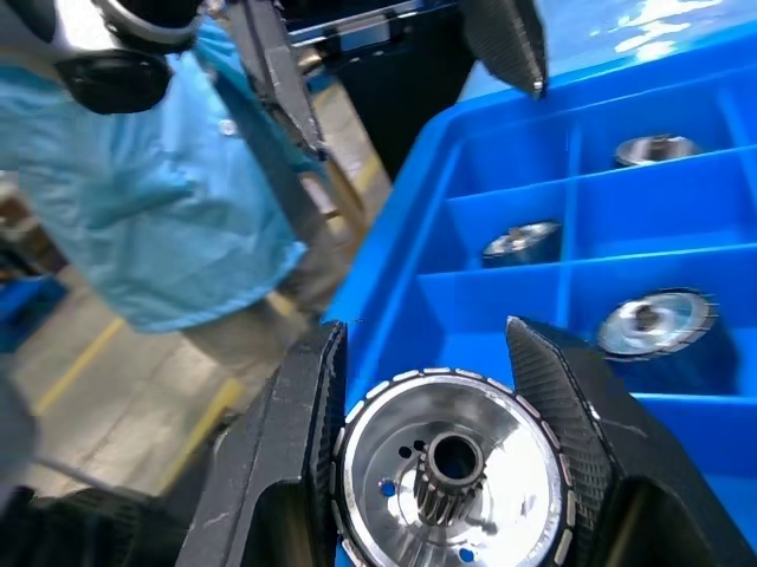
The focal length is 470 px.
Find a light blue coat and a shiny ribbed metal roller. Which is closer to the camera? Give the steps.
Light blue coat: at (156, 201), depth ≈ 61.8 cm
Shiny ribbed metal roller: at (451, 469), depth ≈ 7.3 cm
Comparison: 7.3 < 61.8
Closer: shiny ribbed metal roller
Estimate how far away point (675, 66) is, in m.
0.19
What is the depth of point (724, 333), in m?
0.13
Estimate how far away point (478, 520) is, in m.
0.07
